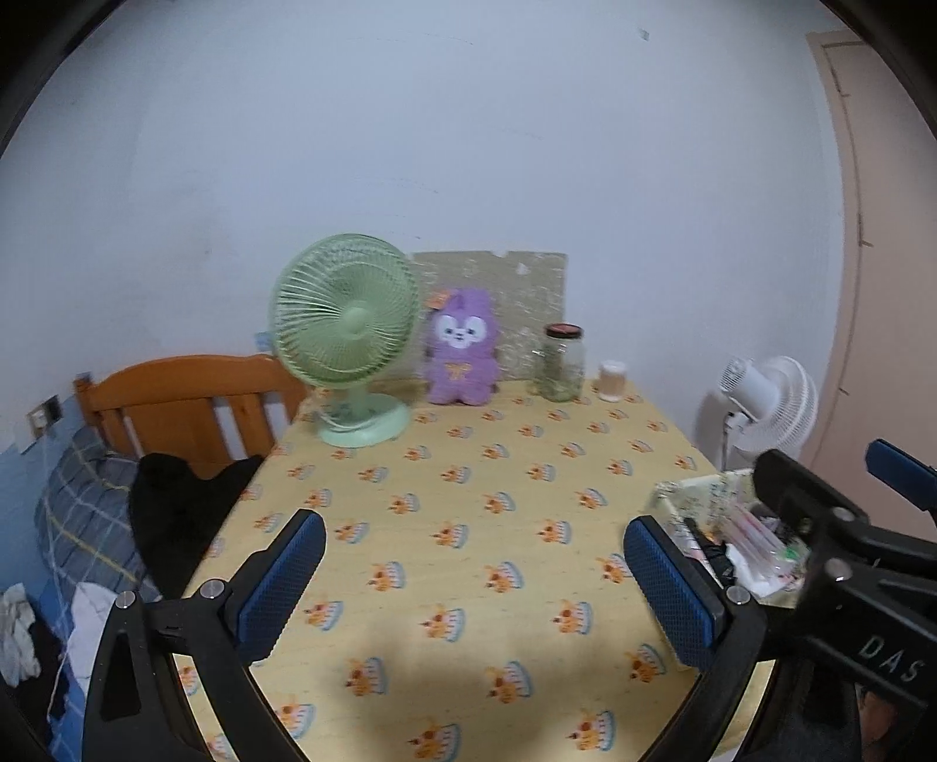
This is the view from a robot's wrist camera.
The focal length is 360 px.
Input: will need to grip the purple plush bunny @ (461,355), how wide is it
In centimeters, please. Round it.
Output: Something like 13 cm.
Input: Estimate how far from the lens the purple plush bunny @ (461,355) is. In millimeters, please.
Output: Close to 658 mm.
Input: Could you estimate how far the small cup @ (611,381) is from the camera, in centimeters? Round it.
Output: The small cup @ (611,381) sits about 68 cm away.
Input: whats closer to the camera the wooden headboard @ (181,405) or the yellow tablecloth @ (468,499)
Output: That's the yellow tablecloth.
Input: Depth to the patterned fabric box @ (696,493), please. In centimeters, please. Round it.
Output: That's 30 cm.
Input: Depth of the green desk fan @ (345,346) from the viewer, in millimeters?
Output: Around 452 mm.
